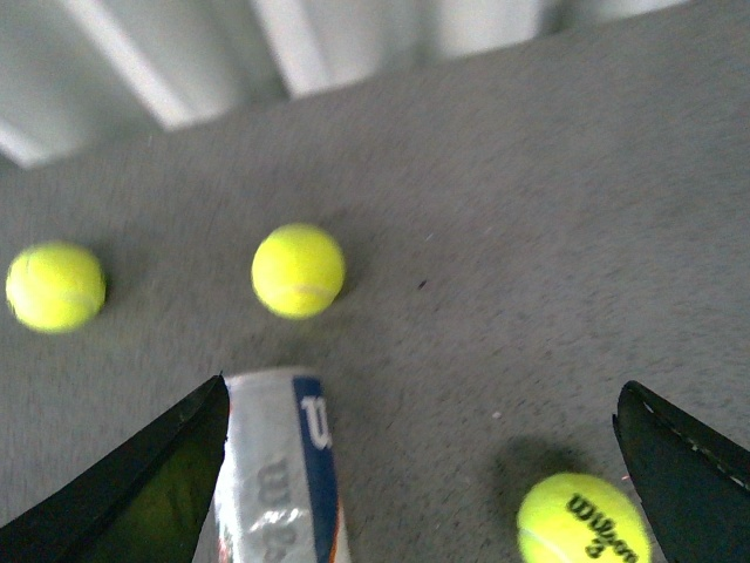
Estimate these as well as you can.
Query: Give me the side offset to the can, measured from the fingertips. (Unit: m)
Result: 0.062 meters to the left
Query: How much reach is still needed along the approach axis to get level with the can in m?
Result: 0.086 meters
